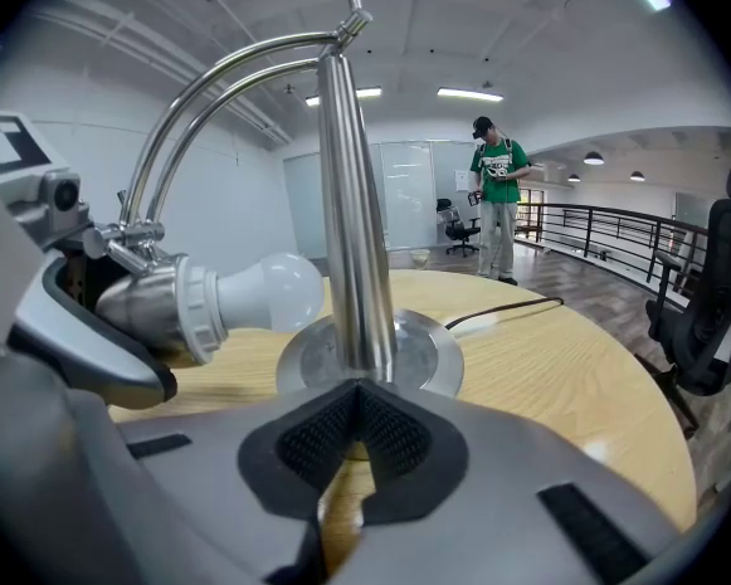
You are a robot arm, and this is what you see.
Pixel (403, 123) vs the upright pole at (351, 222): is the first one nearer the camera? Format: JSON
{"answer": false}
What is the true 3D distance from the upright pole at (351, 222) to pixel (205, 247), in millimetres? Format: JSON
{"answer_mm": 2886}
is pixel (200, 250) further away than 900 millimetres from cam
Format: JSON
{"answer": true}
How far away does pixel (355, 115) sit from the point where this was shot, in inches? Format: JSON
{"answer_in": 3.4}
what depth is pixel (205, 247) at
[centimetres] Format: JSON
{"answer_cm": 199.8}
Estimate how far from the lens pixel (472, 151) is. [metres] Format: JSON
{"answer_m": 3.435}
